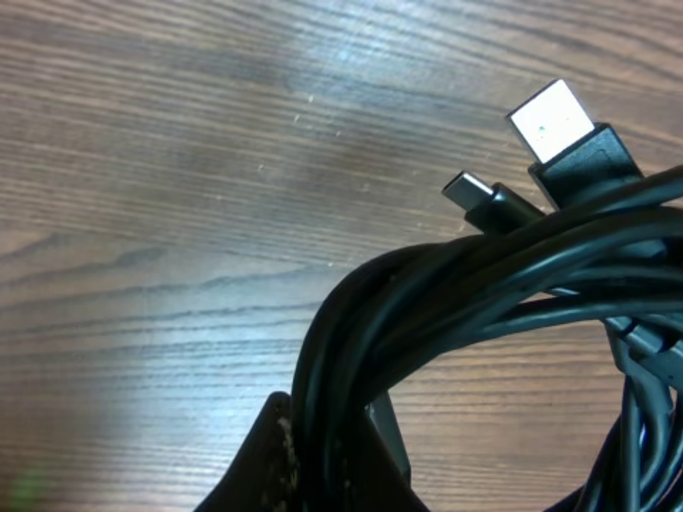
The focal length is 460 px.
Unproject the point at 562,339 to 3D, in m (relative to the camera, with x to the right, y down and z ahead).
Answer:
(0.127, 0.048, 0.269)

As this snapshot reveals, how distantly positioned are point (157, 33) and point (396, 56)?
0.334 feet

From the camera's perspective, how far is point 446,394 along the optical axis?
0.271 metres

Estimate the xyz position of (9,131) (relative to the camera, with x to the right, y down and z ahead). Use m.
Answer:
(-0.144, -0.054, 0.194)

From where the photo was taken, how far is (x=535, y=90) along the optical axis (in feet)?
0.714

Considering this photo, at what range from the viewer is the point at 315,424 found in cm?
8.2

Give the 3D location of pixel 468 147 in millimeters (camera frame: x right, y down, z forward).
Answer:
(61, -52, 223)

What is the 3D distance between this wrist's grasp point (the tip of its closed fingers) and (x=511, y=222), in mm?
58

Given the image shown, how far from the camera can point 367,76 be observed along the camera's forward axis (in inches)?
8.10

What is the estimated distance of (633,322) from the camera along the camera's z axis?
10.0 centimetres

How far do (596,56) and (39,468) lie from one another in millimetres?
361

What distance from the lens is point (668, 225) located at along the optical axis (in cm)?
8.7

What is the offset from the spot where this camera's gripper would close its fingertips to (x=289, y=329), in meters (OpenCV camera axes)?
(-0.023, 0.005, 0.149)

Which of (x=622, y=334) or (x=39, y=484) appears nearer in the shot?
(x=622, y=334)

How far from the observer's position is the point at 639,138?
23.2 centimetres

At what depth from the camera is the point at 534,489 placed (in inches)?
12.13

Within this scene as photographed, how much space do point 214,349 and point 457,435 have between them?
0.156m

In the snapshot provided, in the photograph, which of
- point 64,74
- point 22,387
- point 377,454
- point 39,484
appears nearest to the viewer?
point 377,454

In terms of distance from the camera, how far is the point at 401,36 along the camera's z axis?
0.202 meters

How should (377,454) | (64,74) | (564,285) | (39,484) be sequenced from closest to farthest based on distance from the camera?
(377,454) < (564,285) < (64,74) < (39,484)

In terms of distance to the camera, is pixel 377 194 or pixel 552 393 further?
pixel 552 393

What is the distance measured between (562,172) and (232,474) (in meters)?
0.085

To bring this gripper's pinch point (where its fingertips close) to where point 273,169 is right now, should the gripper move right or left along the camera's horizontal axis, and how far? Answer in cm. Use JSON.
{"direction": "left", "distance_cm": 2.7}

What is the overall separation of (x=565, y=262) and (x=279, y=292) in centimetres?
16.9

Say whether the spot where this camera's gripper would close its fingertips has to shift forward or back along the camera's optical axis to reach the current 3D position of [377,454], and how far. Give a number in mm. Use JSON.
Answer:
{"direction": "back", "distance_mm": 28}

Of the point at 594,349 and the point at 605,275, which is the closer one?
the point at 605,275

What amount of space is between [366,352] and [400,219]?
0.152 meters
